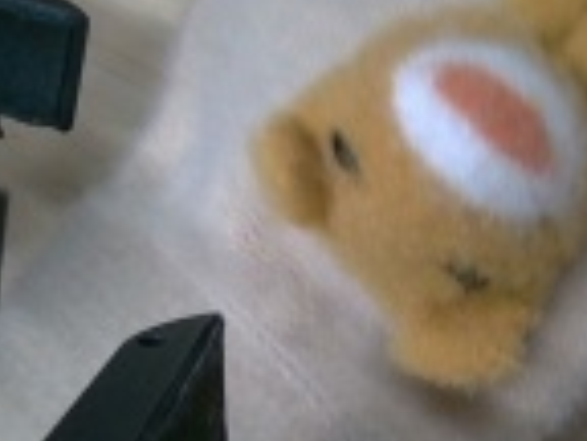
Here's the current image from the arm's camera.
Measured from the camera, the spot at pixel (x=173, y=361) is 9 cm away.
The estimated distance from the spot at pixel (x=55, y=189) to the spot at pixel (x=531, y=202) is 13 cm.
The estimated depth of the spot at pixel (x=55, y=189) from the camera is 20 cm.
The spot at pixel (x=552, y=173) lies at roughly 10 cm from the camera.
